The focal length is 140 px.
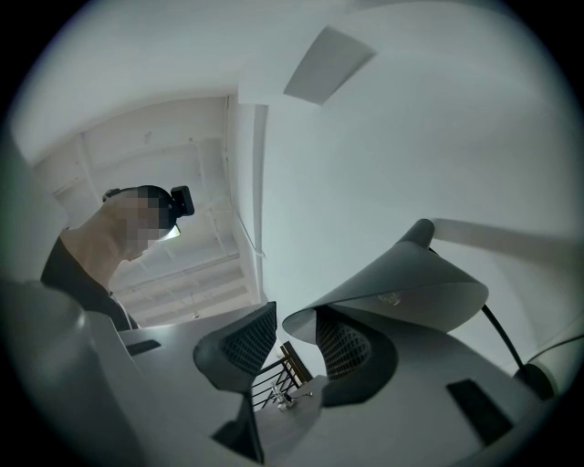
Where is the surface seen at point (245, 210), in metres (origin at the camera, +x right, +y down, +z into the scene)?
(-0.513, -0.250, 1.307)

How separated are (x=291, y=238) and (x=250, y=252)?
3.628 ft

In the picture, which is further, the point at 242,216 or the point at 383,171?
the point at 242,216

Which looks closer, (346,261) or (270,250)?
(346,261)

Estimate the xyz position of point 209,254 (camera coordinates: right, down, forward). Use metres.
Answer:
(-1.815, 0.390, 2.570)

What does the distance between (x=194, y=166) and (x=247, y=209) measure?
40.10 inches

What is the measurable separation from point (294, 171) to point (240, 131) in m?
0.73

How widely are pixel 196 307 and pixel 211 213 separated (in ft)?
11.99

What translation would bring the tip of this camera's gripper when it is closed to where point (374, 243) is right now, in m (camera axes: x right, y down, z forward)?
(0.218, -0.030, 0.237)

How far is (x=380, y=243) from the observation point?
0.33 m

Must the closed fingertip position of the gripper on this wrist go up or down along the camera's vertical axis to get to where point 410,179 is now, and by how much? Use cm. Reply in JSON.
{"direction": "up", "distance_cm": 17.0}

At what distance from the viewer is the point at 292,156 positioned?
54.2 cm

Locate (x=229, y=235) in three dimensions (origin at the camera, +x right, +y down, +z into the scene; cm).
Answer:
(-130.6, 0.9, 251.8)

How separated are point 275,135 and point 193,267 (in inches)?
120.71

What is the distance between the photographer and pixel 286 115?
19.07 inches

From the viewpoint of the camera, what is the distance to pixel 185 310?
3.29 m

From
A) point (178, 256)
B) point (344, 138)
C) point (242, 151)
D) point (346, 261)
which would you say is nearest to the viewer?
point (344, 138)

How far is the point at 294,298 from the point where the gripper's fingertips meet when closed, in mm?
969

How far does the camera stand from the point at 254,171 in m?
0.83

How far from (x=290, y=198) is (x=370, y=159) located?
0.42m

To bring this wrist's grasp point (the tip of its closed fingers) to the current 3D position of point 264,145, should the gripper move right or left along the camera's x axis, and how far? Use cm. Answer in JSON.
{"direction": "left", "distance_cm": 18.8}

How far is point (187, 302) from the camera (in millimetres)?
3172

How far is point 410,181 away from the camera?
0.23 m

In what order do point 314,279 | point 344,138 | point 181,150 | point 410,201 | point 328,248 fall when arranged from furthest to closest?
point 181,150 > point 314,279 > point 328,248 > point 344,138 > point 410,201

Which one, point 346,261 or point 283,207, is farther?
point 283,207

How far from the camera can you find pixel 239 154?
1.01 metres

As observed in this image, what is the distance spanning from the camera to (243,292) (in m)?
4.30
